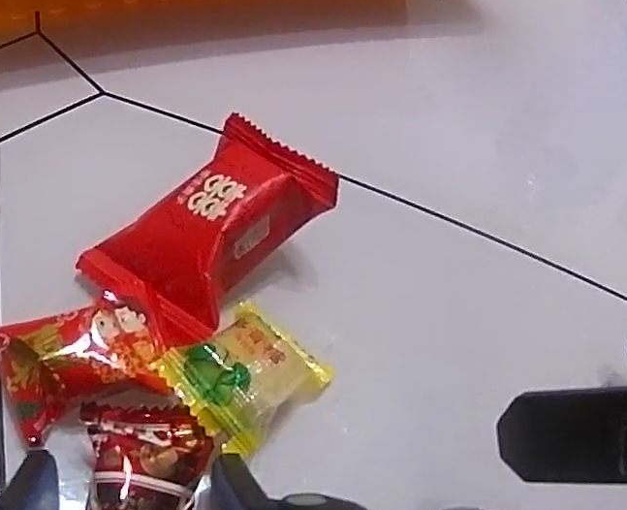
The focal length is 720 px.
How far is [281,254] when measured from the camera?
22.7 cm

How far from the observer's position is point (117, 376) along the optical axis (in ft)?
0.541

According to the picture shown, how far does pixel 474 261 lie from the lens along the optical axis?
24.8 cm

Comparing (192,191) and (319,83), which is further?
(319,83)

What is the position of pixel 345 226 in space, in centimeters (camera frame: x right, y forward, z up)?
(1.1, 24.1, 1.0)

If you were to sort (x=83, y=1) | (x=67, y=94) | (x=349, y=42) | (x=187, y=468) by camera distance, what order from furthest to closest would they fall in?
1. (x=349, y=42)
2. (x=83, y=1)
3. (x=67, y=94)
4. (x=187, y=468)

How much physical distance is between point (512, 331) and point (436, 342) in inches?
1.20

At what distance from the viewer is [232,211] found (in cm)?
18.9

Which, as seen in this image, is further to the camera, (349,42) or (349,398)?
(349,42)

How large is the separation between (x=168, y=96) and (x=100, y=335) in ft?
0.381

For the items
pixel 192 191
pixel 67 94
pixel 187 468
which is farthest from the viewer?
pixel 67 94

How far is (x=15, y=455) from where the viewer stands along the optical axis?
0.166m

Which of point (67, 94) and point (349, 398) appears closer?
point (349, 398)

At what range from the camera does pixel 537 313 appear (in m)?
0.243

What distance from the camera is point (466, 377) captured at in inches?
8.61

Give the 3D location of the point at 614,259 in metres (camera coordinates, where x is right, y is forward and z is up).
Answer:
(0.122, 0.272, 0.000)

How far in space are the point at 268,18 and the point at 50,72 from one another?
0.328 feet

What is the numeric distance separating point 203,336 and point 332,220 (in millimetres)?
77

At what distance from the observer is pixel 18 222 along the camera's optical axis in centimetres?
20.7

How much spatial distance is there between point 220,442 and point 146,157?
10.8 cm

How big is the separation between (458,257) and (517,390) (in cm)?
5.1

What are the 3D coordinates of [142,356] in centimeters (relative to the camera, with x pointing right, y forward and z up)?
(-4.1, 17.1, -2.5)

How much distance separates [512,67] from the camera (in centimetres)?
33.2
